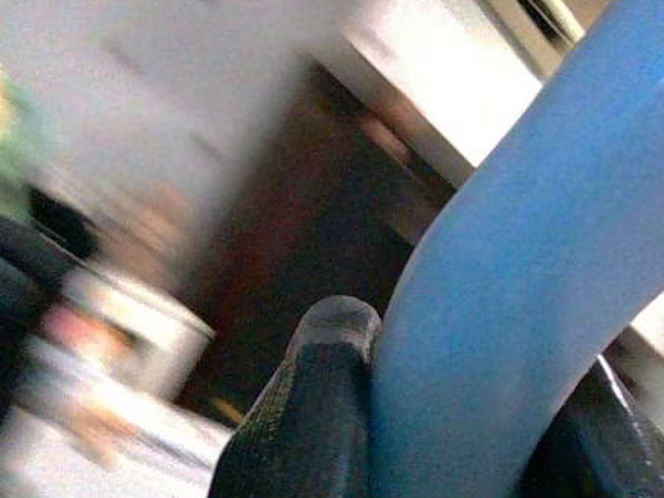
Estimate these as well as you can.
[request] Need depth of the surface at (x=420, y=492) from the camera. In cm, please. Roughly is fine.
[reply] 7 centimetres
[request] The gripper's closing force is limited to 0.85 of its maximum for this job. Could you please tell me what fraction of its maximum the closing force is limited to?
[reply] 0.85 of the maximum
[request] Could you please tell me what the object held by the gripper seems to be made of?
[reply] It seems to be made of smooth plastic.
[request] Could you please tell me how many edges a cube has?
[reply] 12 edges
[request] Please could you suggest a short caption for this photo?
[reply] Gripper holding a curved blue object, blurred background
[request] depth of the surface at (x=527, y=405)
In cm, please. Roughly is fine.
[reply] 6 centimetres
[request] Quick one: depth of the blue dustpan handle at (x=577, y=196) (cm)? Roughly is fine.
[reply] 6 centimetres
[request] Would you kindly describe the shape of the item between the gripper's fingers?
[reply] It is a long, thick, gently curved shape with rounded edges.
